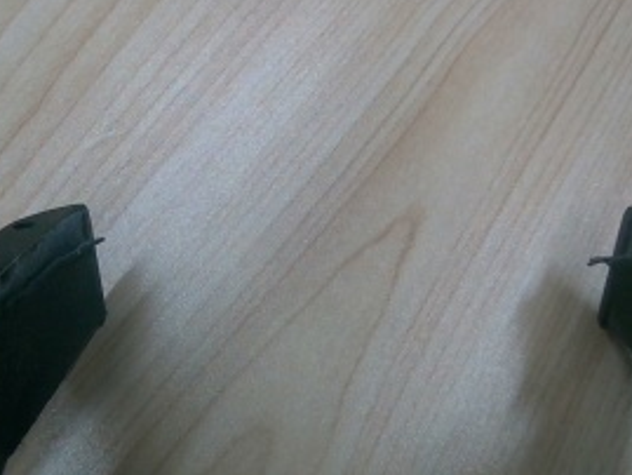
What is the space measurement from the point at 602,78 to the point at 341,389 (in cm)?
9.3

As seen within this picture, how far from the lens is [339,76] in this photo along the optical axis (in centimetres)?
11.7

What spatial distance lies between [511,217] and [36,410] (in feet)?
0.296

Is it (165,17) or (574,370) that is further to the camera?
(165,17)

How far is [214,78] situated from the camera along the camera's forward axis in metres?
0.116

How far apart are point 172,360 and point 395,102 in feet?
0.237

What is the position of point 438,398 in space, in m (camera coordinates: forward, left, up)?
(0.092, -0.022, -0.029)

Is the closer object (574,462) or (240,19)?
(574,462)

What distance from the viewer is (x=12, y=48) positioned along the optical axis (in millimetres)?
119

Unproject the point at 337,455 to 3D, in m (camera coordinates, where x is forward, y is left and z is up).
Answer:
(0.088, -0.004, -0.037)

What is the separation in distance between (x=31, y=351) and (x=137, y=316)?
28 millimetres

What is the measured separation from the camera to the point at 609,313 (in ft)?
0.308

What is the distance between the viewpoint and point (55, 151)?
0.109 metres

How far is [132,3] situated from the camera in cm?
12.5

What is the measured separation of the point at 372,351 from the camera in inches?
3.71

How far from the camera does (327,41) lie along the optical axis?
121 millimetres

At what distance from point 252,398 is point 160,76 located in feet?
0.244

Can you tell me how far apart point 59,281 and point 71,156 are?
1.75 inches

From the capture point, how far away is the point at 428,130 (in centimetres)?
11.2

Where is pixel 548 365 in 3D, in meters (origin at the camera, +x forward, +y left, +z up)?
(0.094, -0.043, -0.024)

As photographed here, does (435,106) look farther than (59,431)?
Yes
